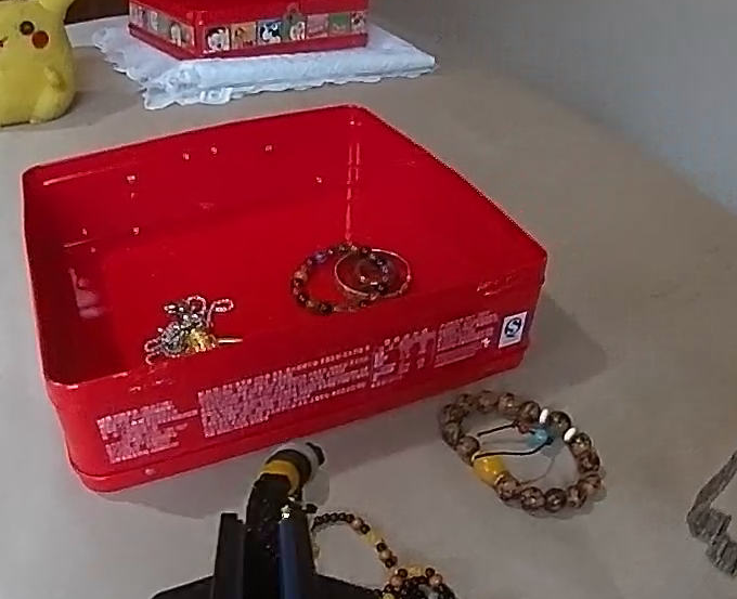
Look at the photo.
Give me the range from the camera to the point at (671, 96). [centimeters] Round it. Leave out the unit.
114
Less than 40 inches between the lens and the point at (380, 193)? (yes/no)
Yes.
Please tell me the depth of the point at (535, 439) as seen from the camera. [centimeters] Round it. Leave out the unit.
31
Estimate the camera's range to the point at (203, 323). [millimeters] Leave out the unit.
367
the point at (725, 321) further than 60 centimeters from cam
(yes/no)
No.
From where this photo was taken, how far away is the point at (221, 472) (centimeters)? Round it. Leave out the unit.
29
